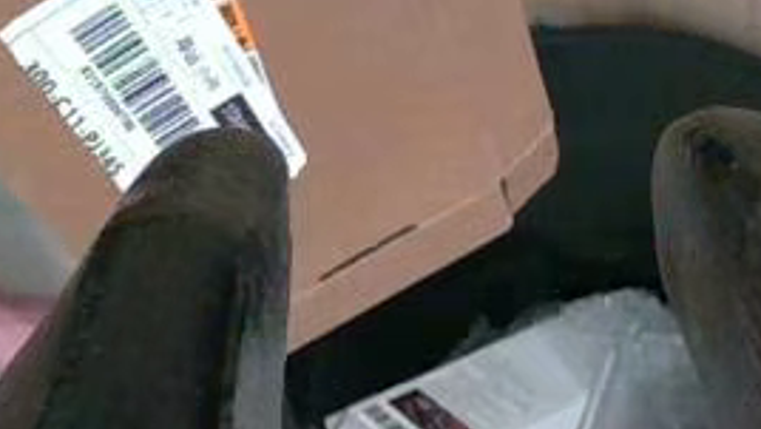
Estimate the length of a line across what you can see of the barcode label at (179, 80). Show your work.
Real size: about 4.7 cm
Opposite edges: (86, 147), (237, 40)
Size in the image = sqrt((237 - 86)^2 + (147 - 40)^2) = 185 px
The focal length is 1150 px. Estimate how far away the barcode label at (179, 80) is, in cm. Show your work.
Depth = focal length * real size / size in the image = 1150 * 4.7 / 185 = 29.2 cm
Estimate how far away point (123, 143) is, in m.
0.301
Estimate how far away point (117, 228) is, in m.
0.075
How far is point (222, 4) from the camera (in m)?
0.289
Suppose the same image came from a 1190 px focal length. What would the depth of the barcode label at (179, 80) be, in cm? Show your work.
Depth = focal length * real size / size in the image = 1190 * 4.7 / 185 = 30.2 cm
